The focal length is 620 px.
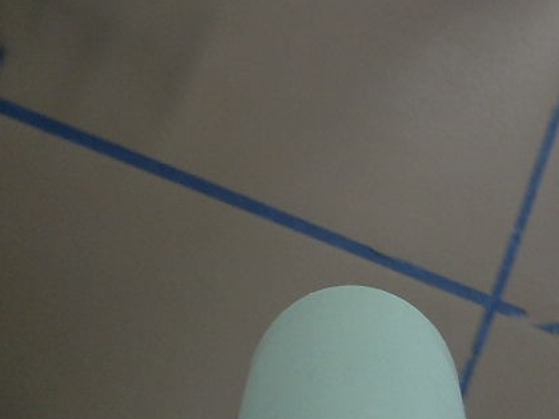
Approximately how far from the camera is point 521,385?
0.482 meters

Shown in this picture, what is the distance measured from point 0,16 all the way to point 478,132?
35.0cm

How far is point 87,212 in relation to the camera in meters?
0.412

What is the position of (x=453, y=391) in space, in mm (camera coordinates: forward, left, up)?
(155, -43, -45)

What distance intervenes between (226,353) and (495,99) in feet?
0.925

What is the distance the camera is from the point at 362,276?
0.454 meters

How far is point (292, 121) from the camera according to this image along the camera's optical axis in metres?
0.443

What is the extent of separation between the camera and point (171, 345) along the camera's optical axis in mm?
424

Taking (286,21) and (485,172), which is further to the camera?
(485,172)

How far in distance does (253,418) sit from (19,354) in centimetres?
31.2

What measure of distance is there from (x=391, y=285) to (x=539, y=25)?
24.4 centimetres

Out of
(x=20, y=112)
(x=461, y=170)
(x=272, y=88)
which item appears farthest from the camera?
(x=461, y=170)

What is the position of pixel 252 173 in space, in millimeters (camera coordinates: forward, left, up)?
(436, 19, 25)

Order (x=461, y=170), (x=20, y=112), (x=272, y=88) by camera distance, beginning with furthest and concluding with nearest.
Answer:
(x=461, y=170)
(x=272, y=88)
(x=20, y=112)

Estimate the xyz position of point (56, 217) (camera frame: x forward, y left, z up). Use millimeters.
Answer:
(408, 144, -5)

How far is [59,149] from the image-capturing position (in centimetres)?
40.9

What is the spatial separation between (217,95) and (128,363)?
0.624 feet

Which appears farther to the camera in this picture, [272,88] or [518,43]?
[518,43]

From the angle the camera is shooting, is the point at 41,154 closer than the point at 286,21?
Yes

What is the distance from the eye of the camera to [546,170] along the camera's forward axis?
1.607ft

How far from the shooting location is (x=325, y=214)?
0.448 metres

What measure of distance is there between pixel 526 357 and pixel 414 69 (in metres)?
0.240

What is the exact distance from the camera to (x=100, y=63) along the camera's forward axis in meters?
0.414
